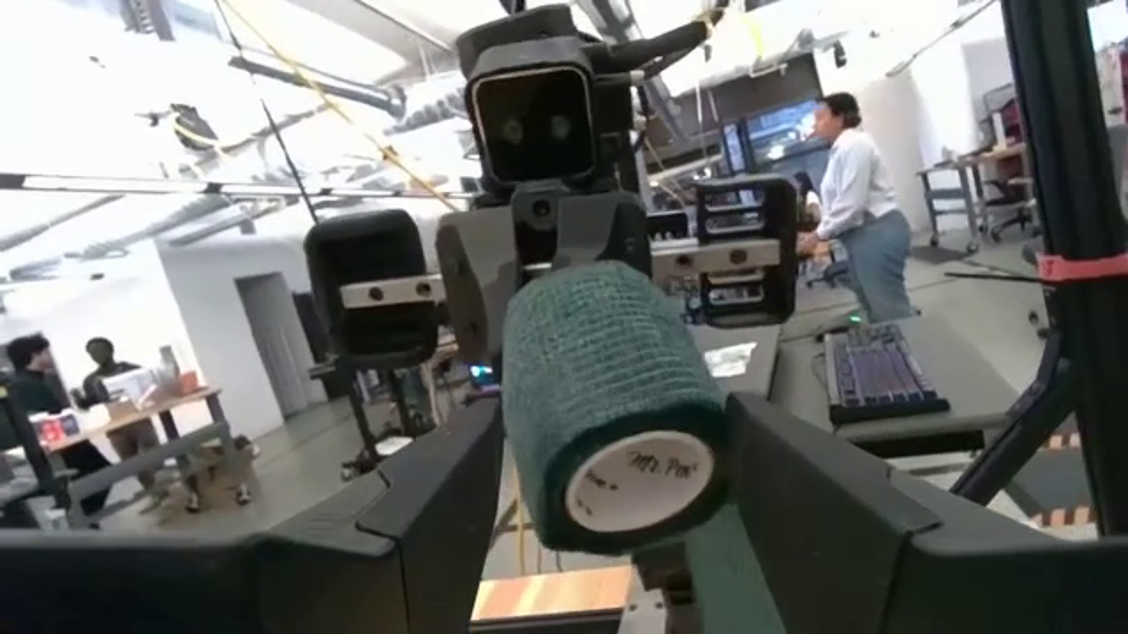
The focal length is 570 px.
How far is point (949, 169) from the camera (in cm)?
471.9
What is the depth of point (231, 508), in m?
4.45
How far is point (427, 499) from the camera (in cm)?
6.6
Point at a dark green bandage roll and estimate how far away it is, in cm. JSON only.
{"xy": [612, 402], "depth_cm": 10.6}
